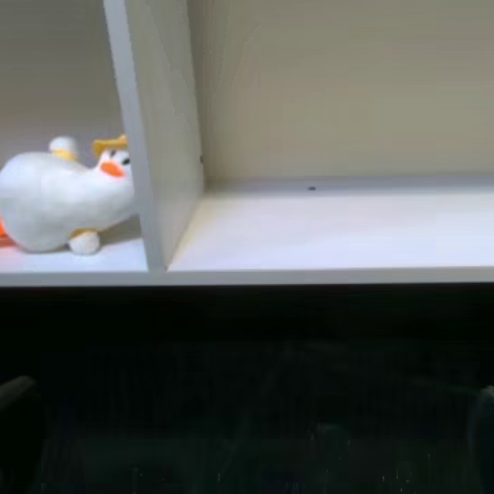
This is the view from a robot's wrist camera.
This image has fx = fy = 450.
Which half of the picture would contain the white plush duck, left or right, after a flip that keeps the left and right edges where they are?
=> left
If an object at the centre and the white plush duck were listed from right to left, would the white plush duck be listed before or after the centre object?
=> after
